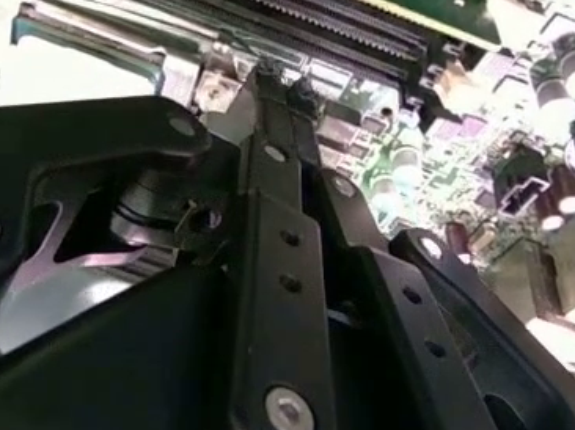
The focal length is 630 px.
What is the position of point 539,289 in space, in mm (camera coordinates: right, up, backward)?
(71, -21, -187)

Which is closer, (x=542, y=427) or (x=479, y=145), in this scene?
(x=542, y=427)

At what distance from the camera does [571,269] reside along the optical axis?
0.601 ft

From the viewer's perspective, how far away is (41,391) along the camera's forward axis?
0.199 ft

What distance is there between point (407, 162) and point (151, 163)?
0.088 m

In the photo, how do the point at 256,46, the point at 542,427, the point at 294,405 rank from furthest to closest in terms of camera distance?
the point at 256,46 → the point at 542,427 → the point at 294,405

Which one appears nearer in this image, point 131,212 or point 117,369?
point 117,369

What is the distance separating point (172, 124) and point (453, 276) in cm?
5.8

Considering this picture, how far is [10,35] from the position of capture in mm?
154

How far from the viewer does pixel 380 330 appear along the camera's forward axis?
0.089 meters

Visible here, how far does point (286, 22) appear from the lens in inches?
5.82

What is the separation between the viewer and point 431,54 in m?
0.143

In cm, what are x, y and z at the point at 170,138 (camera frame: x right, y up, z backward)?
(-2.1, 1.4, -10.9)

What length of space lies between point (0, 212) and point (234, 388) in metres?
0.035

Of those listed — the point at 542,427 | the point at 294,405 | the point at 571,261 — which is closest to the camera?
the point at 294,405

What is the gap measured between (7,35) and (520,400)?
142mm

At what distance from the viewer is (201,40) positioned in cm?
15.5

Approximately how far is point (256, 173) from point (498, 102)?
0.080 meters

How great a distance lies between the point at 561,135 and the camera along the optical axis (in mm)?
168

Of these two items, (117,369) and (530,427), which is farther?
(530,427)

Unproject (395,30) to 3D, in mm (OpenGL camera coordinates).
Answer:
(25, 43, -144)

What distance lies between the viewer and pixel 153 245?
0.353 ft
